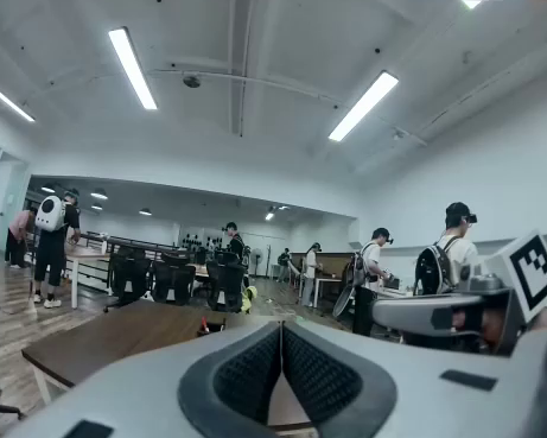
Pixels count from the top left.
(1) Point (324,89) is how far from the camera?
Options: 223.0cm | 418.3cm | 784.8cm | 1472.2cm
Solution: 223.0cm
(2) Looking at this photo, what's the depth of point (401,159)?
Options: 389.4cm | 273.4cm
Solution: 273.4cm
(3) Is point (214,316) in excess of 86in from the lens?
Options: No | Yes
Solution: No
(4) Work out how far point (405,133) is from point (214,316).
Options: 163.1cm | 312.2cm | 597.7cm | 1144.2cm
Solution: 312.2cm
